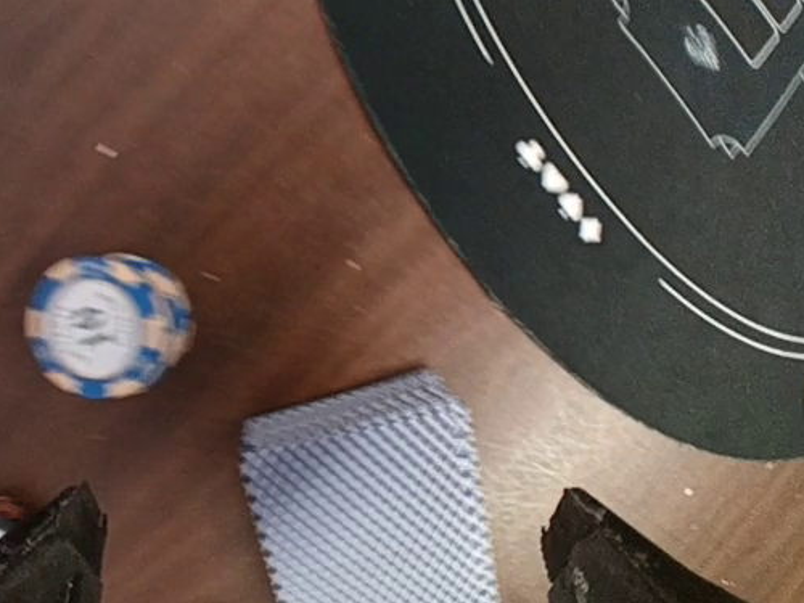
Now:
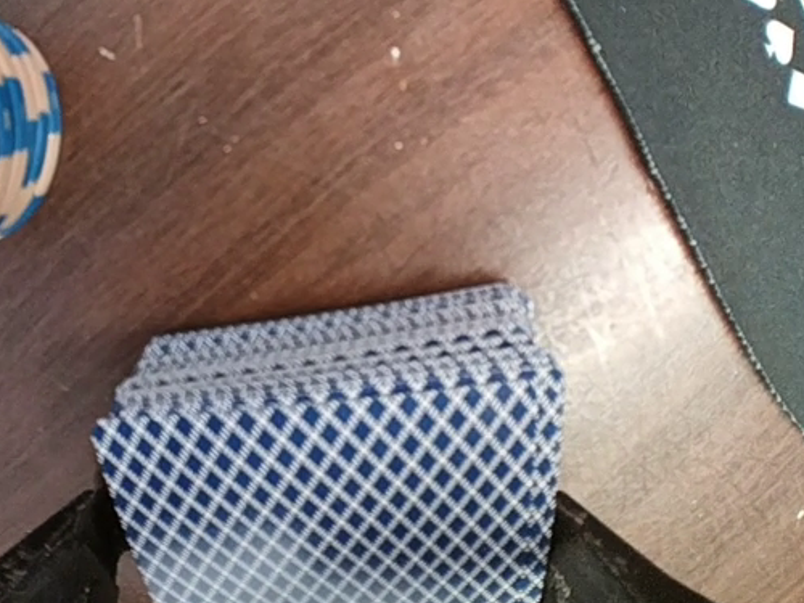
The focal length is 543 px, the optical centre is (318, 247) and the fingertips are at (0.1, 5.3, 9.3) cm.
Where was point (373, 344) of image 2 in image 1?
[364, 404]
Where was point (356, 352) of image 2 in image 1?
[358, 408]
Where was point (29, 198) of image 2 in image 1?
[179, 352]
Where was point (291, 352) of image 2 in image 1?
[321, 411]
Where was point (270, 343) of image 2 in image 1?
[311, 411]
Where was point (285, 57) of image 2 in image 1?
[300, 272]
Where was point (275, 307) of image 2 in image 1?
[310, 395]
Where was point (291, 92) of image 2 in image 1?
[306, 289]
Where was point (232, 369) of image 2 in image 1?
[294, 425]
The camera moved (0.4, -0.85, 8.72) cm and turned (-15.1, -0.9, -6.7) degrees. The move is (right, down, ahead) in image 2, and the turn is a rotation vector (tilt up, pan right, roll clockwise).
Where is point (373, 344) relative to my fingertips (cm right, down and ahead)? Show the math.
In image 1: (364, 404)
Lens distortion: too large to triangulate
Depth ≈ 7.5 cm
Right of the camera = (x - centre x) · depth / focal length = (373 - 318) · 7.5 / 543 = 0.8 cm
Down from the camera = (y - centre y) · depth / focal length = (344 - 247) · 7.5 / 543 = 1.3 cm
From the fingertips = (right, down, depth) - fingertips = (0.8, 1.3, 7.5) - (0.1, 5.3, 9.3) = (0.7, -4.0, -1.8) cm
Between the fingers? no
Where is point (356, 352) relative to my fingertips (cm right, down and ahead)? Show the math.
In image 1: (358, 408)
Lens distortion: too large to triangulate
Depth ≈ 7.4 cm
Right of the camera = (x - centre x) · depth / focal length = (356 - 318) · 7.4 / 543 = 0.5 cm
Down from the camera = (y - centre y) · depth / focal length = (352 - 247) · 7.4 / 543 = 1.4 cm
From the fingertips = (right, down, depth) - fingertips = (0.5, 1.4, 7.4) - (0.1, 5.3, 9.3) = (0.4, -3.9, -1.9) cm
Between the fingers? no
